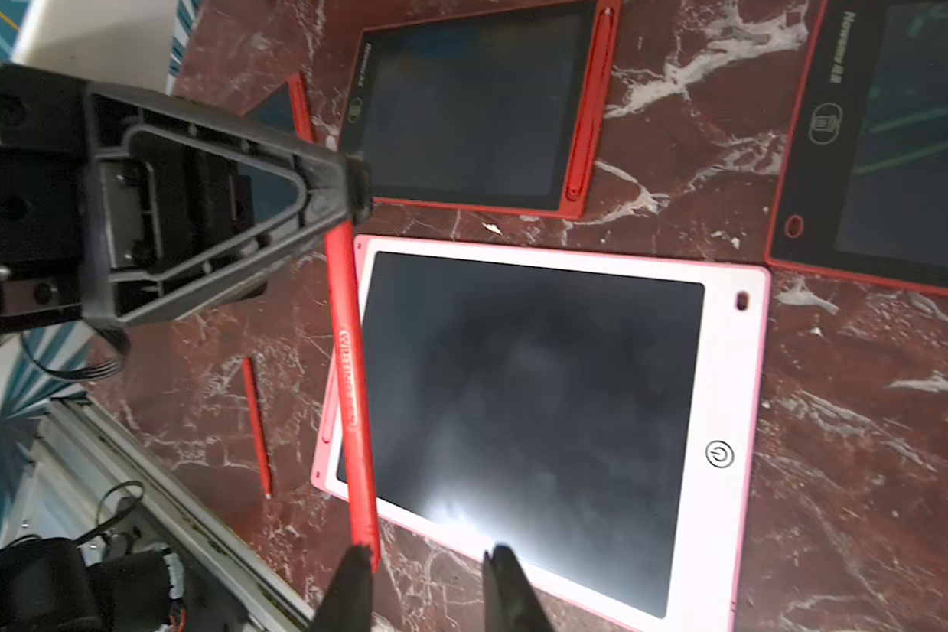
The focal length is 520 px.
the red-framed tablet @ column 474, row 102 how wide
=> About 143 millimeters.
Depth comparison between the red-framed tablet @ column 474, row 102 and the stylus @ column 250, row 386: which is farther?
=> The stylus.
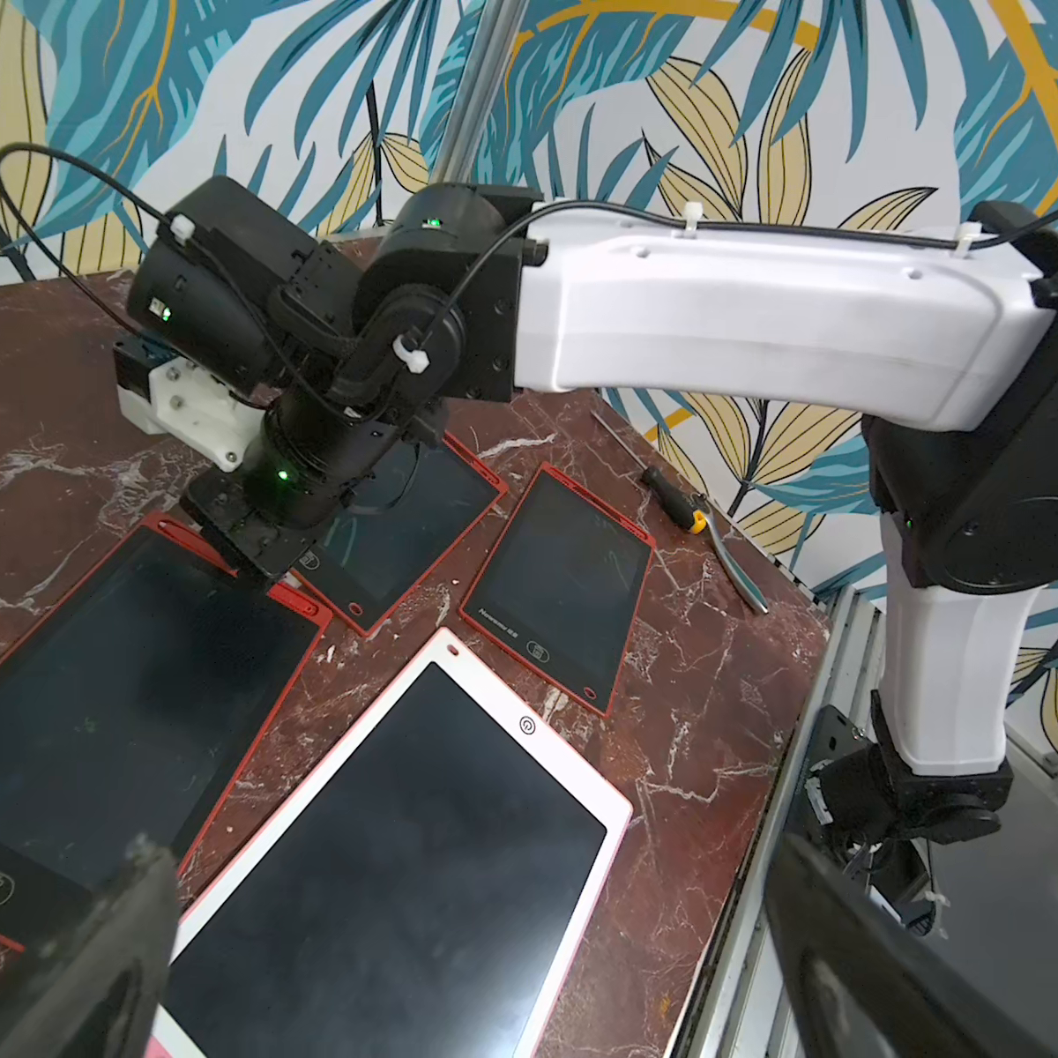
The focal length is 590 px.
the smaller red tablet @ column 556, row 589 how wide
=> About 143 millimeters.
